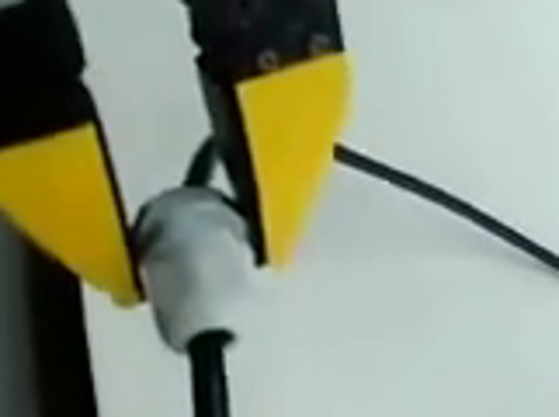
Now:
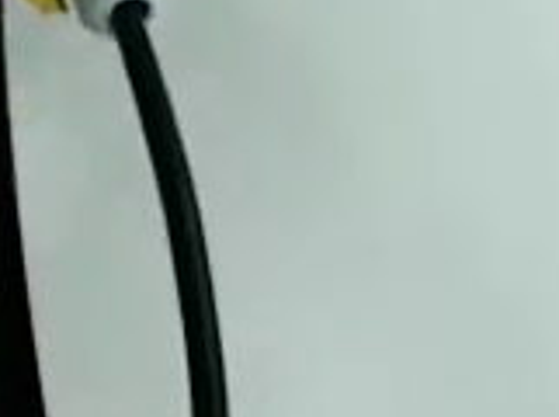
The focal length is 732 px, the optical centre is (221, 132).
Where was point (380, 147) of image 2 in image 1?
[436, 238]
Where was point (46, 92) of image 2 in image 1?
hidden
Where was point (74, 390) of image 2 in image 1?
out of view
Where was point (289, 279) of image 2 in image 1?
[352, 370]
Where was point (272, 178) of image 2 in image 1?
[334, 271]
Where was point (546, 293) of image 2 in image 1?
out of view
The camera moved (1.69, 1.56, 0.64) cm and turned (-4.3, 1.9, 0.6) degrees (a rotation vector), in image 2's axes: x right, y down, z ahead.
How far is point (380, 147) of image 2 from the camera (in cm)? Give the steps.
In image 1: (436, 238)
Lens distortion: too large to triangulate
Depth ≈ 31.4 cm
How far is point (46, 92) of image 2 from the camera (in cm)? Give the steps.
In image 1: hidden, so can't triangulate
Depth ≈ 29.5 cm
